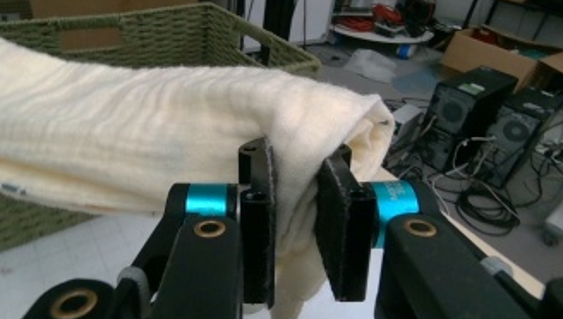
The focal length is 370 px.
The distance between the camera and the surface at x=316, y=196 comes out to 9.9 cm.
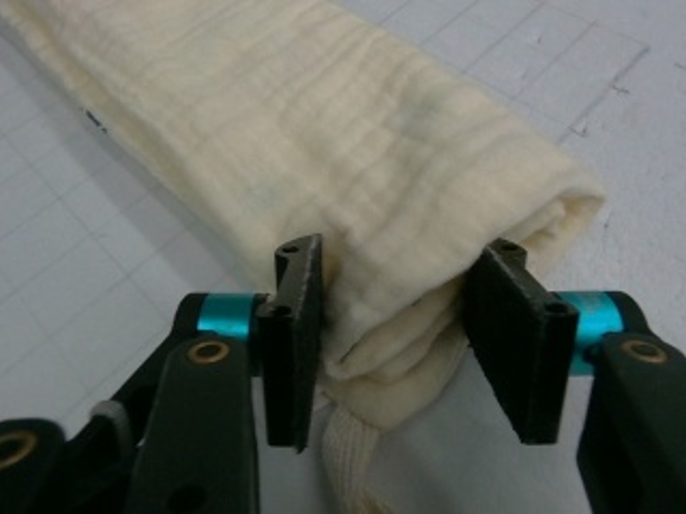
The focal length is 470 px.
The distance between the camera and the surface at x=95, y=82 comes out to 14.0 cm.
